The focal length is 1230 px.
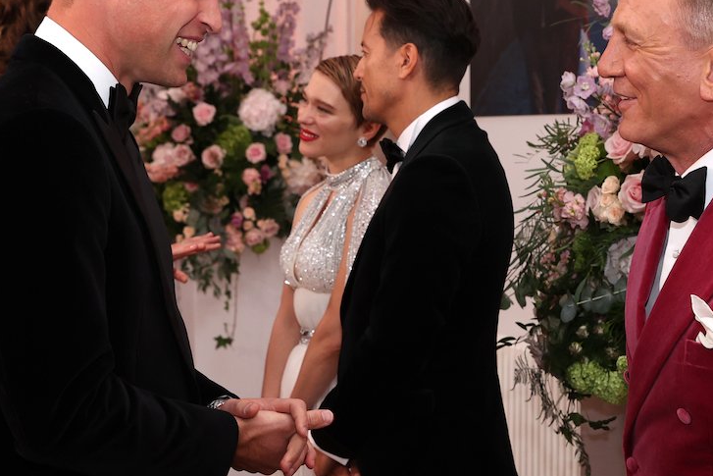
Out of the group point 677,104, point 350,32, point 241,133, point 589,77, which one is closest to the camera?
point 677,104

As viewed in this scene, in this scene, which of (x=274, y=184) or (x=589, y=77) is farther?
(x=274, y=184)

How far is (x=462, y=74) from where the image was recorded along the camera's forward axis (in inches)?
109

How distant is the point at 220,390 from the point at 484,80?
2.72 metres

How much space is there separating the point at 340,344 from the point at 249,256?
9.38 ft

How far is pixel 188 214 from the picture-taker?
5.38 metres

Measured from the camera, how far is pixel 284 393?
3269mm

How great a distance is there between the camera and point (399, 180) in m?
2.54

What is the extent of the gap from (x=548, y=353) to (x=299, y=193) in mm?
2905

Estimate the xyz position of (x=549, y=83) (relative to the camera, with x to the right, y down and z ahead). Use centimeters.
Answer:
(70, -56, 439)

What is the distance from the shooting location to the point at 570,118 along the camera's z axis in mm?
4077

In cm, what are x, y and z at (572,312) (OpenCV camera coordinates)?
(44, 15, 249)

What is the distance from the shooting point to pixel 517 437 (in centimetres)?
432

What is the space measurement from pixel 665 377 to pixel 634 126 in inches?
14.8

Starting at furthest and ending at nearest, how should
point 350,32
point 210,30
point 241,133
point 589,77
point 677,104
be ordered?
point 350,32 > point 241,133 > point 589,77 > point 210,30 > point 677,104

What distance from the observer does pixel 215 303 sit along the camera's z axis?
5.76m

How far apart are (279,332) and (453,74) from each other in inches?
40.7

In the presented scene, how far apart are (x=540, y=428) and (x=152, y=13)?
258 centimetres

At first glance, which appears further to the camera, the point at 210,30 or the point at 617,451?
the point at 617,451

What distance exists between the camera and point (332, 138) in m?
3.47

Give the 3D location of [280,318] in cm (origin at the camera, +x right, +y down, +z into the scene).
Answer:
(-21, 22, 345)

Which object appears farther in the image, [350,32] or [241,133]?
[350,32]

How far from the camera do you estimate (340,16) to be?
6430 millimetres
